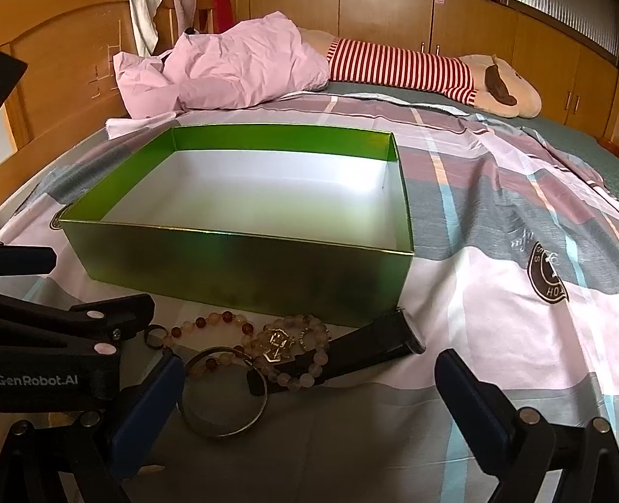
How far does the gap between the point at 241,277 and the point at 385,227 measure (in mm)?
160

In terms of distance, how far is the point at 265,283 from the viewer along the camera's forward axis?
0.19 m

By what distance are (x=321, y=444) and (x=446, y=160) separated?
0.43 meters

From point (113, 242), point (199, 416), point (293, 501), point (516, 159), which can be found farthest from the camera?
point (516, 159)

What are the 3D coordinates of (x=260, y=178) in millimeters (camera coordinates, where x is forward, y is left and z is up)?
(363, 60, 91)

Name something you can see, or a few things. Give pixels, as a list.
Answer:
- metal bangle (224, 401)

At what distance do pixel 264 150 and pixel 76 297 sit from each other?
0.850ft

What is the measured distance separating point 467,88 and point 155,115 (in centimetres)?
92.5

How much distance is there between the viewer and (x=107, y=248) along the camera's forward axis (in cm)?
19.5

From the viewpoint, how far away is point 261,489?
12.1 centimetres

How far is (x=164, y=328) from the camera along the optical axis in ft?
0.65

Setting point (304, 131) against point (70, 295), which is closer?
point (70, 295)

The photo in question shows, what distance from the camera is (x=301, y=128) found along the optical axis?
1.029ft

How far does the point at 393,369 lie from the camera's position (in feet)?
0.58

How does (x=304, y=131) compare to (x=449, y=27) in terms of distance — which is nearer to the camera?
(x=304, y=131)

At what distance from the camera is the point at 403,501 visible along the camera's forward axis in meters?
0.11

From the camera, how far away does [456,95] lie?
2.701 ft

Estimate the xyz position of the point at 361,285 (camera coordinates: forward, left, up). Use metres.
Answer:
(0.174, -0.031, -0.020)
